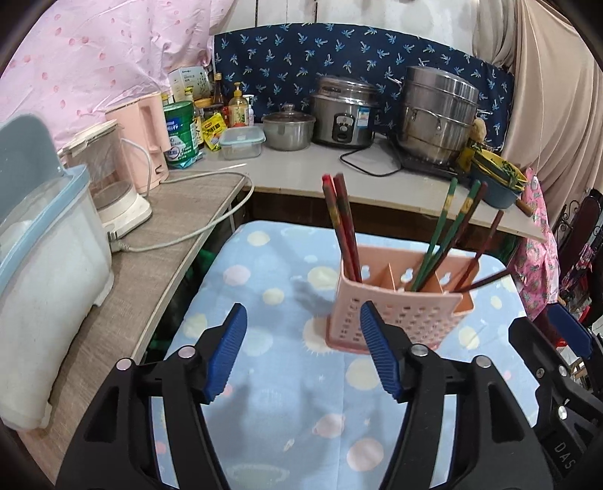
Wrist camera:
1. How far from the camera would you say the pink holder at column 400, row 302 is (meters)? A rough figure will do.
The pink holder at column 400, row 302 lies at roughly 0.21 meters from the camera.
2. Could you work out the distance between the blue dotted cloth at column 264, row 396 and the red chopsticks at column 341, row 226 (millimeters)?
The estimated distance from the red chopsticks at column 341, row 226 to the blue dotted cloth at column 264, row 396 is 232 millimeters.
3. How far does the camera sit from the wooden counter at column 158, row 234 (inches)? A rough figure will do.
Along the camera's viewing axis, the wooden counter at column 158, row 234 is 15 inches out.
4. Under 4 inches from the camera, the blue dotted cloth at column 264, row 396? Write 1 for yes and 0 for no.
0
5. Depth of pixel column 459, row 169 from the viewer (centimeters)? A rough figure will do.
Seen from the camera, pixel column 459, row 169 lies at a depth of 67 centimeters.
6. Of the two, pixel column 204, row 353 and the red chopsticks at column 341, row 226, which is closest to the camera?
Between pixel column 204, row 353 and the red chopsticks at column 341, row 226, the one closer to the camera is pixel column 204, row 353.
